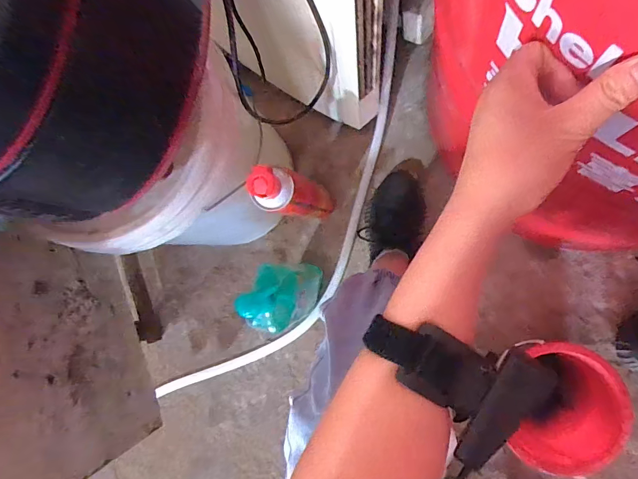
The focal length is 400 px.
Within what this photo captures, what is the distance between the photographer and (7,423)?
440mm

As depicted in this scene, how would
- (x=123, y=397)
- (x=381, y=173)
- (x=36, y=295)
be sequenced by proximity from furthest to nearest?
1. (x=381, y=173)
2. (x=123, y=397)
3. (x=36, y=295)

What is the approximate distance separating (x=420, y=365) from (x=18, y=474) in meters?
0.459

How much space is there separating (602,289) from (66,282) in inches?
34.23

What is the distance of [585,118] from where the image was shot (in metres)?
0.203

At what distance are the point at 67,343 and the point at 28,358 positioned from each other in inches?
2.77

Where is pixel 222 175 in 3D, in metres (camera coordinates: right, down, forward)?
(-0.113, -0.075, 0.493)

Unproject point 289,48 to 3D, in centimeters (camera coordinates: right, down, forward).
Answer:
(-4.4, -30.6, 65.5)

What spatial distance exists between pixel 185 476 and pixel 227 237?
0.548 m

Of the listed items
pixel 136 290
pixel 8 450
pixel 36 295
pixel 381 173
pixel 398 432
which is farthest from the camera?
pixel 136 290

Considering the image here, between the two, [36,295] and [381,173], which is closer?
[36,295]

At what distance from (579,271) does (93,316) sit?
2.646ft

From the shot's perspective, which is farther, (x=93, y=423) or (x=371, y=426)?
(x=93, y=423)

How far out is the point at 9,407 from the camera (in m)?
0.446

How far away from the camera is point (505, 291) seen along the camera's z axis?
2.303 feet

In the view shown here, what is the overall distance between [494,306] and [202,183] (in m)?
0.543

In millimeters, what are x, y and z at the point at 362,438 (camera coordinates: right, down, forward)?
(23, 104, 207)

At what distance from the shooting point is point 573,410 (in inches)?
23.83

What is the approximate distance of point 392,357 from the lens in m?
0.212

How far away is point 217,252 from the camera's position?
0.840m

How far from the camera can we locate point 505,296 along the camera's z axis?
70.2cm

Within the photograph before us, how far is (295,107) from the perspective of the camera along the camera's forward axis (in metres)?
0.872

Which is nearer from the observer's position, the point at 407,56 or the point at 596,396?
the point at 596,396
